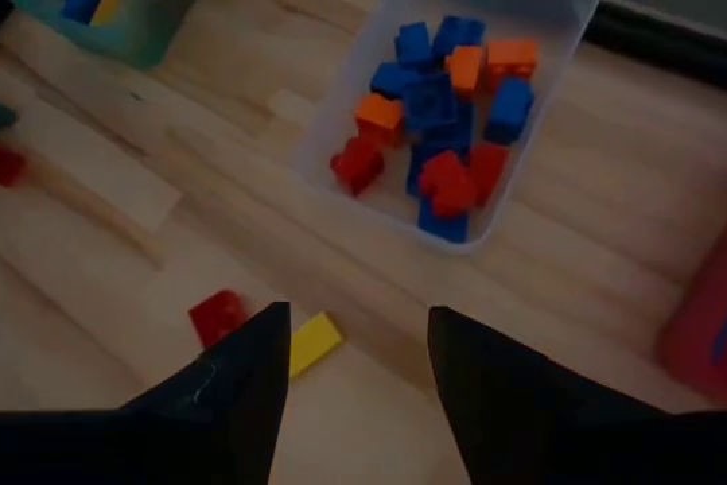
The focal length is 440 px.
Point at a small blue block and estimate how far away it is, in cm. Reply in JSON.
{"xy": [514, 96], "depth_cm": 28.5}
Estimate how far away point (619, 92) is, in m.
0.304
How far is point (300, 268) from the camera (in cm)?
32.5
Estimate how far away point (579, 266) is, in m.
0.284
